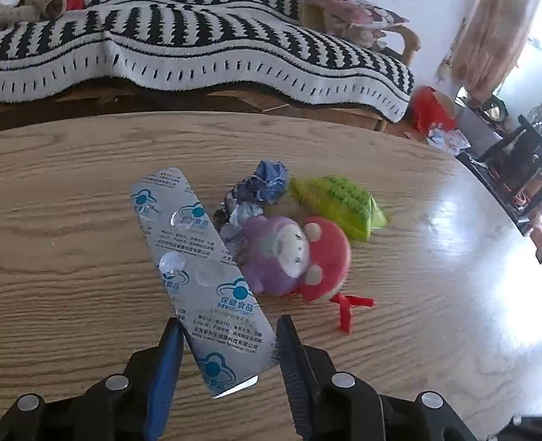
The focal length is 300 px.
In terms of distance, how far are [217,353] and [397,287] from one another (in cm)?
20.4

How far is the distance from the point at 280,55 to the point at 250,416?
0.871 meters

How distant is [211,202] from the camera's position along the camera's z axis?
0.263 m

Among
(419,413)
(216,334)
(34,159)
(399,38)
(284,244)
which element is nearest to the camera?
(419,413)

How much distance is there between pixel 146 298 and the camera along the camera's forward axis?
0.604 ft

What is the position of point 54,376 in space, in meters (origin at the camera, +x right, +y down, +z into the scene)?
(-0.126, 0.091, 0.128)

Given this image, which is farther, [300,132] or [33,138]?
[300,132]

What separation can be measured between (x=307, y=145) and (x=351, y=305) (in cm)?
22.6

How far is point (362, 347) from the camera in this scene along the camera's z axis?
0.674 ft

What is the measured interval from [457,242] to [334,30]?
107.0 centimetres

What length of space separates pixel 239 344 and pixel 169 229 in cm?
6.5

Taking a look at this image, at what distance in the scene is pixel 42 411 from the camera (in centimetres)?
5.0

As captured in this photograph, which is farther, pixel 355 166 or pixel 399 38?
pixel 399 38

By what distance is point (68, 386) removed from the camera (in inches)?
5.00

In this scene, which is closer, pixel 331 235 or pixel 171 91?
pixel 331 235

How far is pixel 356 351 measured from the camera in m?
0.202

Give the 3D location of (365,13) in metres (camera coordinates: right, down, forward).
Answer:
(0.388, -0.785, 0.915)

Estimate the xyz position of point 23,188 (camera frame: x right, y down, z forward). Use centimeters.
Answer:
(-22.8, -3.7, 21.3)

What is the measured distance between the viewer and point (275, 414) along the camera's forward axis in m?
0.156

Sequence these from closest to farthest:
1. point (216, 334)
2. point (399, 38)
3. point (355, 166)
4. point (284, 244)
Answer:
point (216, 334) < point (284, 244) < point (355, 166) < point (399, 38)

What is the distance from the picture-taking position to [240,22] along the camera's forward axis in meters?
0.771

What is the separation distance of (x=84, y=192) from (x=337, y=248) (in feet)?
0.705

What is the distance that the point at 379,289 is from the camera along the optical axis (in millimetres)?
250
